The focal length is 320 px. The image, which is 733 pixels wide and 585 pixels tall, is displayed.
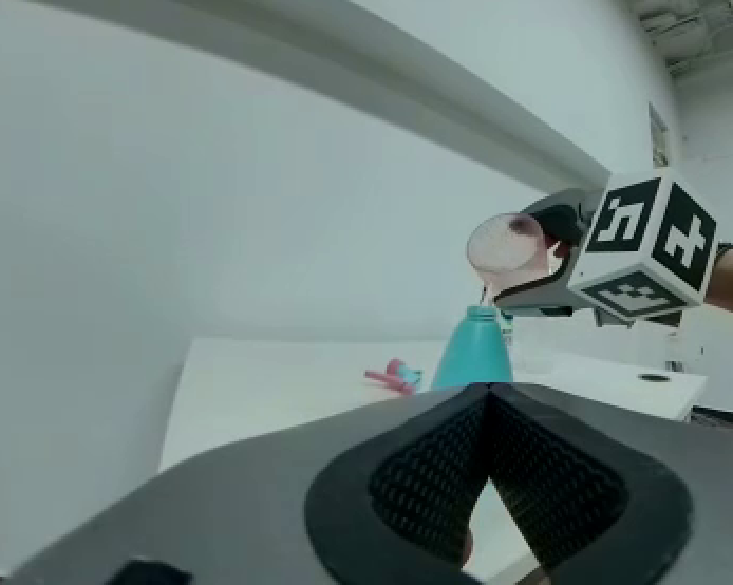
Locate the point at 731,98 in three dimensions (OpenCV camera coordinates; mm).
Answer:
(2597, -1376, 1035)

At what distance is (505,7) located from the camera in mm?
691

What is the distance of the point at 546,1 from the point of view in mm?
756

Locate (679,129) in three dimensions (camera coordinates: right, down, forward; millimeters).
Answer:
(2299, -1190, 1429)

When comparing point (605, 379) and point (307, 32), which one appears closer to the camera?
point (605, 379)

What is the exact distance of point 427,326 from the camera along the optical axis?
2.848ft

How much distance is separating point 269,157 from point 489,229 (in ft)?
1.79

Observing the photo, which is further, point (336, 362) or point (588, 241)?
point (336, 362)

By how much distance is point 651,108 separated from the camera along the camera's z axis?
3.871 ft

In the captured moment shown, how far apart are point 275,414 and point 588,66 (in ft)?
4.98

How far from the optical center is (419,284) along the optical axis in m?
0.84

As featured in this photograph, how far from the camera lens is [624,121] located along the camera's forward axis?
102.5 cm

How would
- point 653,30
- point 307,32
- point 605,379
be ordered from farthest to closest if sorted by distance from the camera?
point 653,30
point 307,32
point 605,379

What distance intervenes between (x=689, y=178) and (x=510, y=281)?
2605 mm

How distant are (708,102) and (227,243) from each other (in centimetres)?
312.8

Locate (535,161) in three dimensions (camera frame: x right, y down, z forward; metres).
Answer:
(0.596, -0.474, 0.980)

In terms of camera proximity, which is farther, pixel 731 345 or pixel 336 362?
pixel 731 345

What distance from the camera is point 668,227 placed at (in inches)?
4.67

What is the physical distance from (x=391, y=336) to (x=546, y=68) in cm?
99.4

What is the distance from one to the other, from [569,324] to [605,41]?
1409 mm

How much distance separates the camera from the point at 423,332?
863mm

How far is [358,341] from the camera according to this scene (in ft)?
2.62

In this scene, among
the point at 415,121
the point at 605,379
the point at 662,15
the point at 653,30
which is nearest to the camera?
the point at 605,379
